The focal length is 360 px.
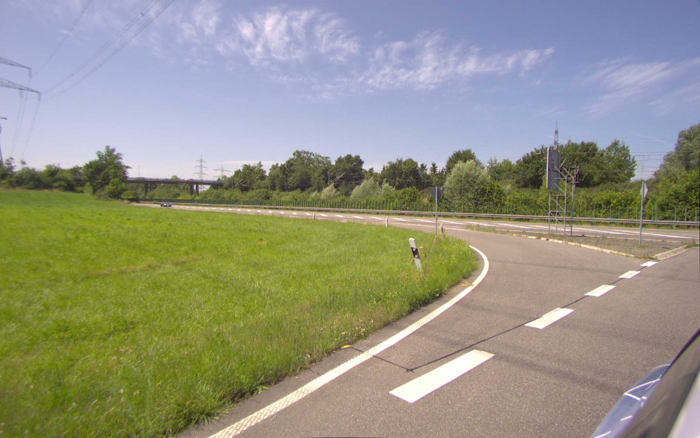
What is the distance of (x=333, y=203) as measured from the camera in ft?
208

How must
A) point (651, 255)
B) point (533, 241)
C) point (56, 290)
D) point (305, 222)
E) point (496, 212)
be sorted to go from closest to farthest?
point (56, 290), point (651, 255), point (533, 241), point (305, 222), point (496, 212)

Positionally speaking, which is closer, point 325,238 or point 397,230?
point 325,238

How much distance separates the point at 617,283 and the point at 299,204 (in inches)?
2501

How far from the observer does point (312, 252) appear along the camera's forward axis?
48.8 feet

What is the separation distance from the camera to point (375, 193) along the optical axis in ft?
206

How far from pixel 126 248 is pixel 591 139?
77226 mm

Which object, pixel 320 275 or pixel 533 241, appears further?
pixel 533 241

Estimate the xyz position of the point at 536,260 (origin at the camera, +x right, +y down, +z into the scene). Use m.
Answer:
(6.44, 1.48, 12.17)

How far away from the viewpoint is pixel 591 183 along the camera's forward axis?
64887 millimetres

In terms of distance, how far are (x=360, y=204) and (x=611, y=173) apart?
43.2 metres

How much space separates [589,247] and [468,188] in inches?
1290

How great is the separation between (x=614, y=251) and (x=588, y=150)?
6244 cm

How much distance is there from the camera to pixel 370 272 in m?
9.81

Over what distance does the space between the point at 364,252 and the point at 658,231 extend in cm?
2728

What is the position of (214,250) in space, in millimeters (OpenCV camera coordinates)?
(-5044, 1326, 13994)

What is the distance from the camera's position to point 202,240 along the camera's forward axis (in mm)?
18158

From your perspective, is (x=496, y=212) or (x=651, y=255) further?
(x=496, y=212)

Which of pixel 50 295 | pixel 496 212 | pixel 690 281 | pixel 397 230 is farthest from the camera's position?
pixel 496 212

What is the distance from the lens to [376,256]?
12.7 m

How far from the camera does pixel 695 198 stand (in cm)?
3248

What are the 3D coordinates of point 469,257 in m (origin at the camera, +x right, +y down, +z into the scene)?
(4.01, 1.31, 11.67)

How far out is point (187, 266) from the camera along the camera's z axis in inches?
423
